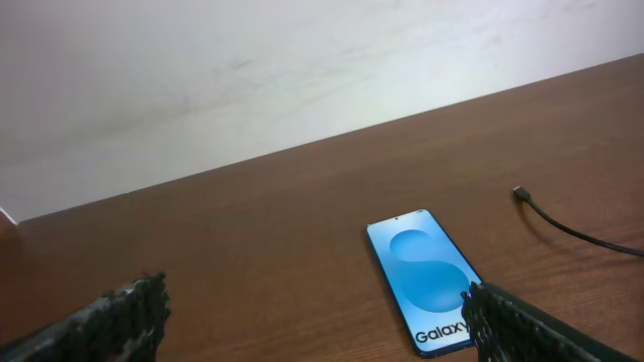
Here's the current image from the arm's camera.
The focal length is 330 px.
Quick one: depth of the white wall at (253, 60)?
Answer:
Roughly 56 centimetres from the viewpoint.
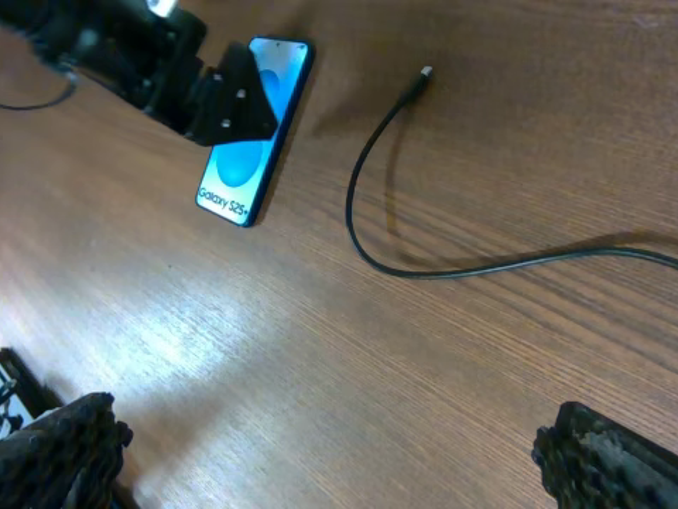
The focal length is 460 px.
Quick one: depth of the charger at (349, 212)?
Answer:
Roughly 32 centimetres from the viewpoint.
